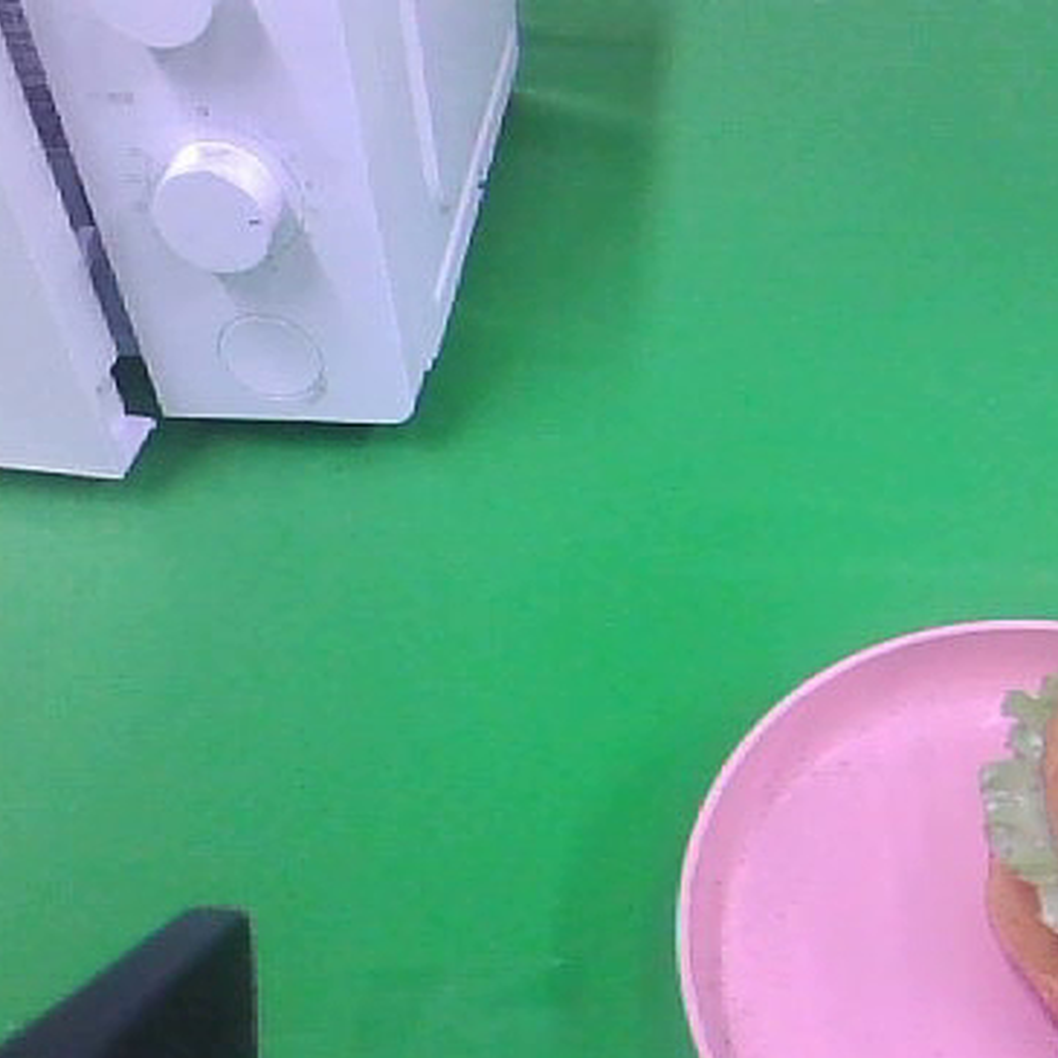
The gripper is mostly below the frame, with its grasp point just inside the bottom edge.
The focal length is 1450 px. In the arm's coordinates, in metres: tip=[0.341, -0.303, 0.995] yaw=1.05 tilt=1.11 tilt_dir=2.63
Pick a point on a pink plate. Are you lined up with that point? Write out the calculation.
Pink plate: pixel (850, 989)
Where the gripper would land if lowered vertically: below the image
Error right in the image ≈ 0.046 m
Error up in the image ≈ 0.129 m
Image right, in the arm's axes = (cos(yaw), sin(yaw)) = (cos(1.05), sin(1.05)) = (0.498, 0.867)
Image up, in the arm's axes = (-sin(yaw), cos(yaw)) = (-0.867, 0.498)
Move = error right × image right + error up × image up = 0.046 × (0.498, 0.867) + 0.129 × (-0.867, 0.498) = (-0.089, 0.104) m
Target = tip + move = (0.341, -0.303) + (-0.089, 0.104) = (0.252, -0.199) m
Distance to move = √((-0.089)² + 0.104²) = 0.137 m
Lined up (within 0.02 m)? 0.137 ≥ 0.02, so no
